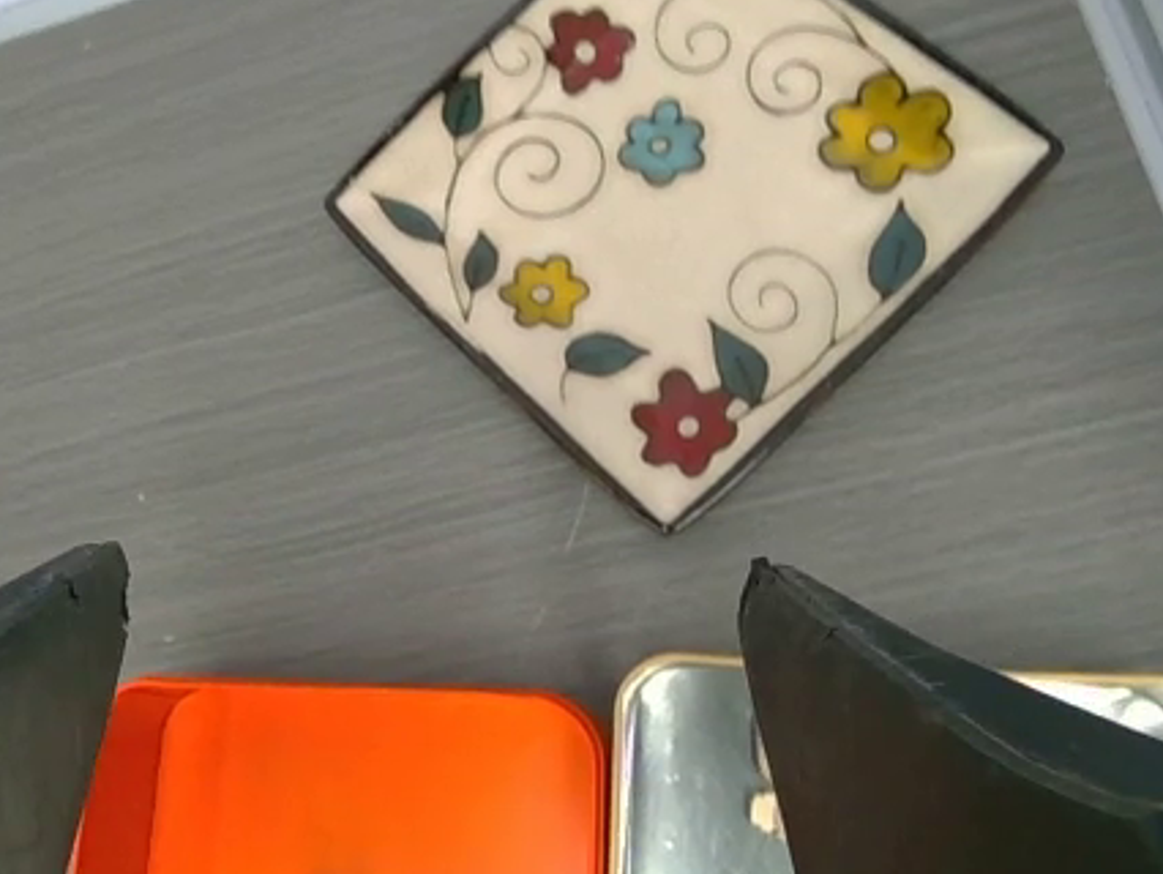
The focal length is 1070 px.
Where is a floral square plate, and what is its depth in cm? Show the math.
Position in the image: (697, 178)
Endpoints: (497, 375), (866, 6)
Apparent size = √((866 − 497)² + (375 − 6)²) = 522 px
Physical size ≈ 21.2 cm
Distance = focal length × physical size ÷ apparent size = 1070 × 21.2 ÷ 522 = 43.5 cm
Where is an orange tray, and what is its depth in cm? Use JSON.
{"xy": [429, 815], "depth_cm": 39.9}
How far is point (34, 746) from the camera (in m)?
0.119
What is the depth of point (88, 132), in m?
0.528
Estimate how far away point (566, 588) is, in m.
0.411
